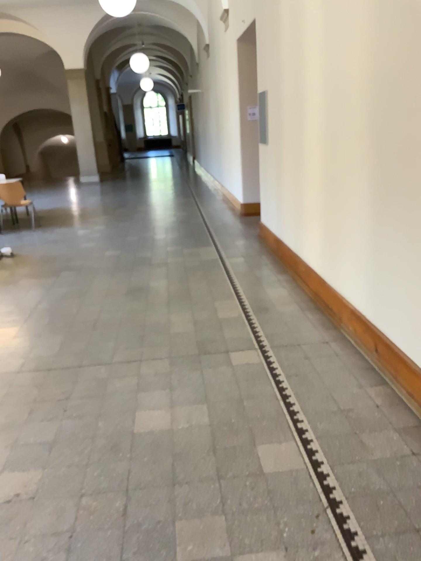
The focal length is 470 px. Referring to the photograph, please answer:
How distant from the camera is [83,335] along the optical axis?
142 inches

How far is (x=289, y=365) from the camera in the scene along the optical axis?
9.82 ft

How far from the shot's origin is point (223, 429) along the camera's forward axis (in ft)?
7.93

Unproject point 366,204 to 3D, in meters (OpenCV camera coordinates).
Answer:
(0.98, -0.44, 2.93)

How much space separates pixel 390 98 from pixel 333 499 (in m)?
2.01

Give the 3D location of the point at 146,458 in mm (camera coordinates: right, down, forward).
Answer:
(-300, 880, 2246)

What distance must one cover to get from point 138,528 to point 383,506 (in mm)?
977

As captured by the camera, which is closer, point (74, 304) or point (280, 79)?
point (74, 304)

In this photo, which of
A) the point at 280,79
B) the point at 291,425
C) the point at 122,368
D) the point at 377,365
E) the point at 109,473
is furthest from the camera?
the point at 280,79

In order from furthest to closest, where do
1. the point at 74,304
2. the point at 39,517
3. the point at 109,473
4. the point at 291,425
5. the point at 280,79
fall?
the point at 280,79 > the point at 74,304 > the point at 291,425 > the point at 109,473 > the point at 39,517

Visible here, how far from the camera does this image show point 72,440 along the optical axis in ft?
7.86

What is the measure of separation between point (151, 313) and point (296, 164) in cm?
193

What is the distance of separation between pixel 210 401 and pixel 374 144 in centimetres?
176

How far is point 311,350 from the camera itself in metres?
3.16

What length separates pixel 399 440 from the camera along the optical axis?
224 centimetres

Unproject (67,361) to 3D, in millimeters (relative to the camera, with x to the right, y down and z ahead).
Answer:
(-972, 599, 3221)

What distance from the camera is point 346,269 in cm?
340

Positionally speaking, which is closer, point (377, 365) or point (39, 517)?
point (39, 517)

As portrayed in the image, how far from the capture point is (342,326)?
339 cm

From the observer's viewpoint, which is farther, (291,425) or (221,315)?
(221,315)

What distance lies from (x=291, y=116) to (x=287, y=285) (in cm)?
160

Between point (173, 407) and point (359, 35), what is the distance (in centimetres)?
245

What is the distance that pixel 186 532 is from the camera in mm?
1803
